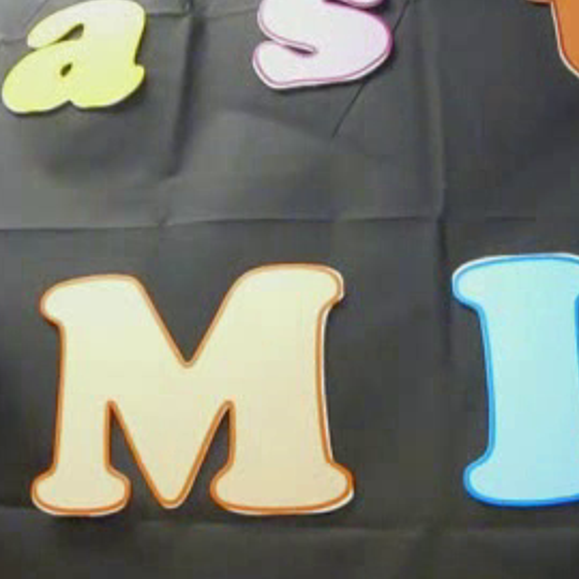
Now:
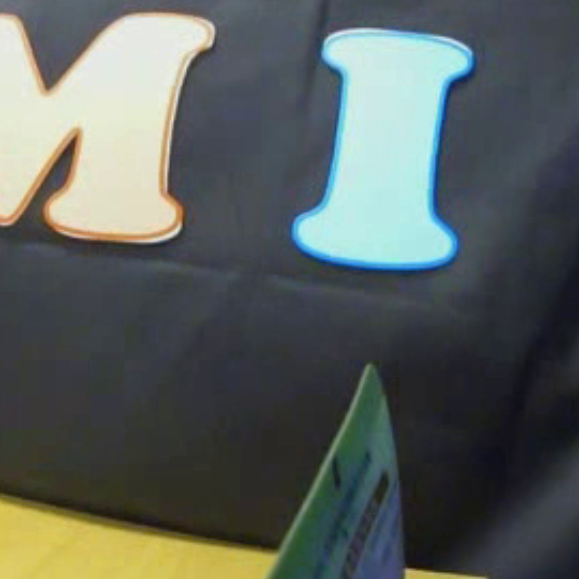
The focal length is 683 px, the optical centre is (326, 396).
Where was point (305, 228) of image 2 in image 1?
[477, 477]
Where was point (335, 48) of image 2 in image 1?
[464, 282]
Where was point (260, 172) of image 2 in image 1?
[420, 425]
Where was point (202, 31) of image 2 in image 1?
[330, 280]
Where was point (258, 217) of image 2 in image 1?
[428, 472]
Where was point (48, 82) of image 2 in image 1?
[186, 352]
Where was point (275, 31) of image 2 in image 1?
[401, 270]
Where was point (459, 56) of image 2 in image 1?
out of view
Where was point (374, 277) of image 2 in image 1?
[550, 513]
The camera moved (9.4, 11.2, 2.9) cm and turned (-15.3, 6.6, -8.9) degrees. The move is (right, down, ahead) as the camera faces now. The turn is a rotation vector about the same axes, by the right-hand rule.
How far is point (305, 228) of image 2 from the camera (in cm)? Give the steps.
In image 1: (477, 477)
Lens distortion: too large to triangulate
Estimated depth: about 67.1 cm
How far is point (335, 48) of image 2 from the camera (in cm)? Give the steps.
In image 1: (464, 282)
Lens distortion: too large to triangulate
Estimated depth: about 64.2 cm
